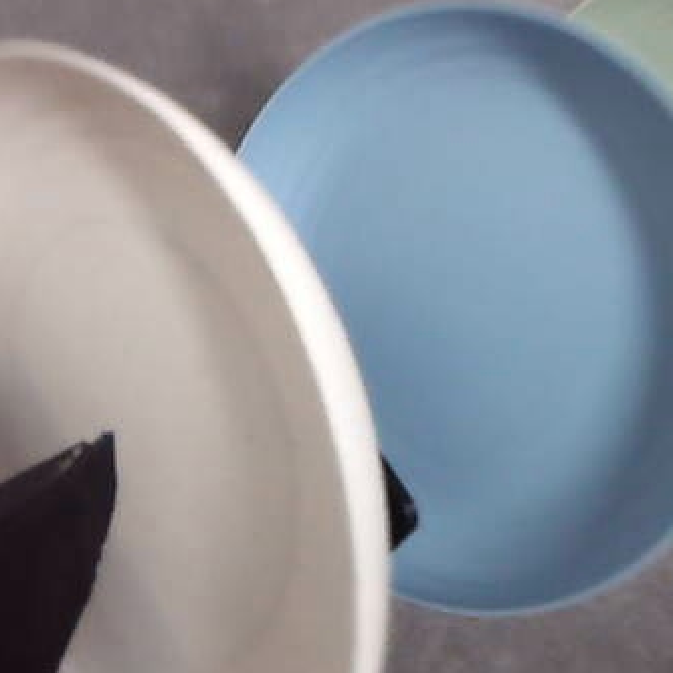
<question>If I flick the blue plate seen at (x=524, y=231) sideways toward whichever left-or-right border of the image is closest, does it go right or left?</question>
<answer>Right</answer>
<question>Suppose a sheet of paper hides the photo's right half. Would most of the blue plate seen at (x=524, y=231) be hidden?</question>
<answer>Yes</answer>
